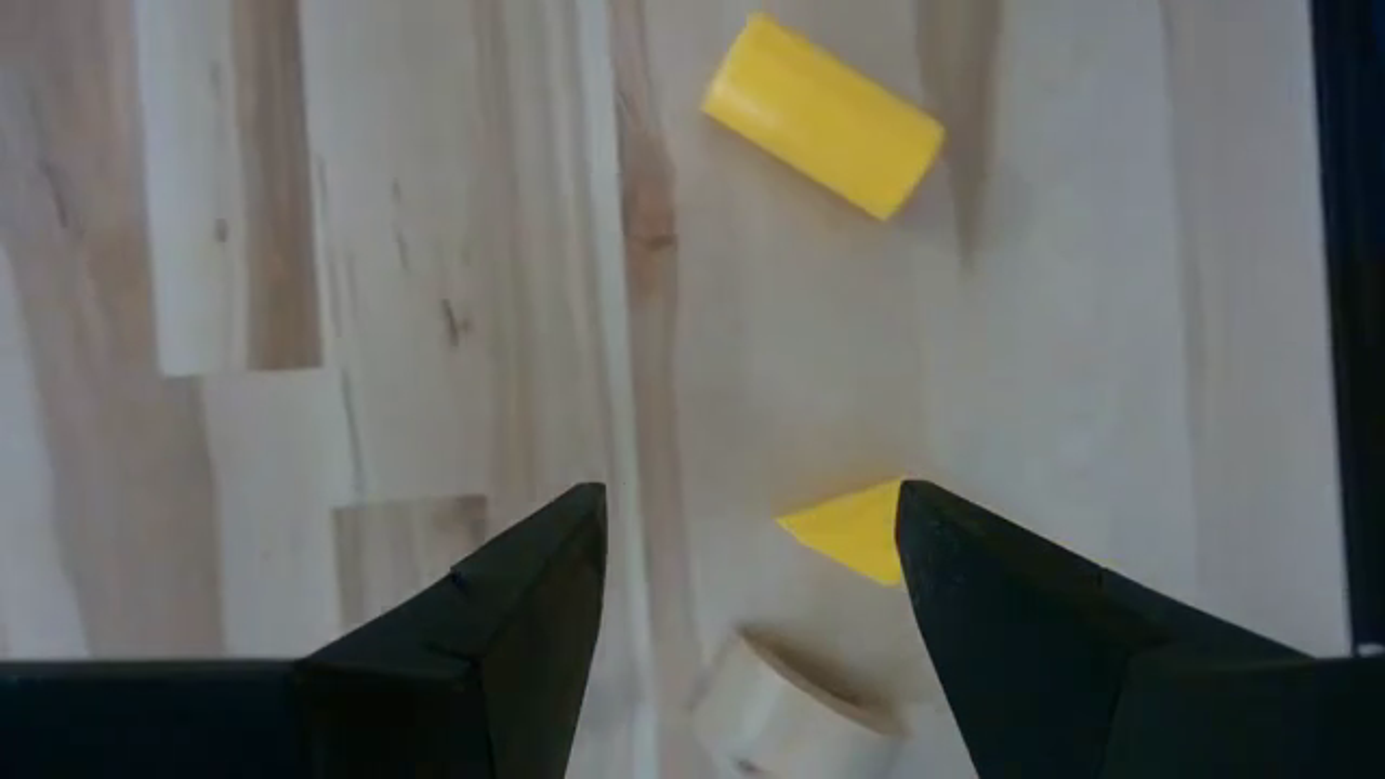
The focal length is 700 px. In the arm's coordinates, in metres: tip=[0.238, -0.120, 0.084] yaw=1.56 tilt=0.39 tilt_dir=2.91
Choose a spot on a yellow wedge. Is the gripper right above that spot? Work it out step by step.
Yellow wedge: pixel (851, 531)
Where the gripper would land: (705, 470)
Gap right in the picture ≈ 0.040 m
Gap up in the picture ≈ -0.017 m
Picture right, in the arm's axes = (cos(yaw), sin(yaw)) = (cos(1.56), sin(1.56)) = (0.011, 1.000)
Picture up, in the arm's axes = (-sin(yaw), cos(yaw)) = (-1.000, 0.011)
Move = gap right × picture right + gap up × picture up = 0.040 × (0.011, 1.000) + (-0.017) × (-1.000, 0.011) = (0.017, 0.040) m
New position = tip + move = (0.238, -0.120) + (0.017, 0.040) = (0.255, -0.080) m
Length of the move = √(0.017² + 0.040²) = 0.043 m
Lined up (within 0.02 m)? 0.043 ≥ 0.02, so no
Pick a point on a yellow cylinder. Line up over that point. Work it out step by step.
Yellow cylinder: pixel (825, 115)
Where the gripper would land: (705, 470)
Gap right in the picture ≈ 0.030 m
Gap up in the picture ≈ 0.094 m
Picture right, in the arm's axes = (cos(yaw), sin(yaw)) = (cos(1.56), sin(1.56)) = (0.011, 1.000)
Picture up, in the arm's axes = (-sin(yaw), cos(yaw)) = (-1.000, 0.011)
Move = gap right × picture right + gap up × picture up = 0.030 × (0.011, 1.000) + 0.094 × (-1.000, 0.011) = (-0.094, 0.031) m
New position = tip + move = (0.238, -0.120) + (-0.094, 0.031) = (0.144, -0.089) m
Length of the move = √((-0.094)² + 0.031²) = 0.099 m
Lined up before the move (within 0.02 m)? 0.099 ≥ 0.02, so no
